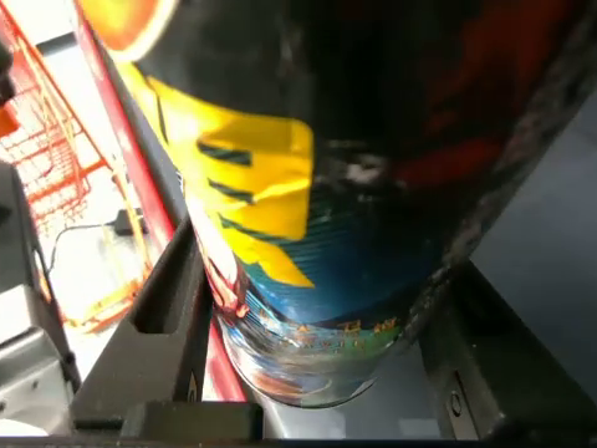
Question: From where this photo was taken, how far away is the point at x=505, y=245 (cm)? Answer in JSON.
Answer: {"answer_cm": 27.2}

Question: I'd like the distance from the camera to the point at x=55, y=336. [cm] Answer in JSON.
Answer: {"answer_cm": 38.6}

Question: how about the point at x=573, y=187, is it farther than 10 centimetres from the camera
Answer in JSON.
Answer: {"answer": true}

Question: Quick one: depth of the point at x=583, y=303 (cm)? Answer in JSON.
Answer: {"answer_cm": 24.9}

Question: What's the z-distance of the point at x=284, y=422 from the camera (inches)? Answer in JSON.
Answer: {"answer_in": 8.8}

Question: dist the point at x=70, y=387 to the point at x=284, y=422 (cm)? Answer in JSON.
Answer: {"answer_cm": 24.5}

